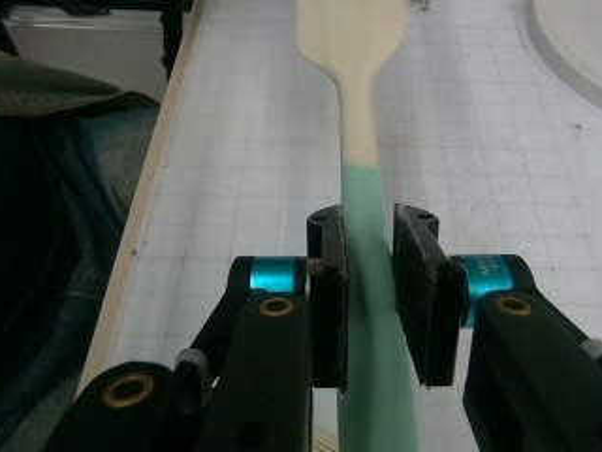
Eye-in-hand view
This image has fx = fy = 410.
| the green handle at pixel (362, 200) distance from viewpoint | 0.10 m |
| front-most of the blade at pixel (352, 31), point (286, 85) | the blade at pixel (352, 31) |
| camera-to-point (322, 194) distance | 0.23 m |
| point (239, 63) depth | 0.29 m |
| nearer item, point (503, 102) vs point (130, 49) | point (503, 102) |
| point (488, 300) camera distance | 0.07 m |
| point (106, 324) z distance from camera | 0.20 m |
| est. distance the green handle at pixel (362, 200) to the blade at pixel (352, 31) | 0.08 m |
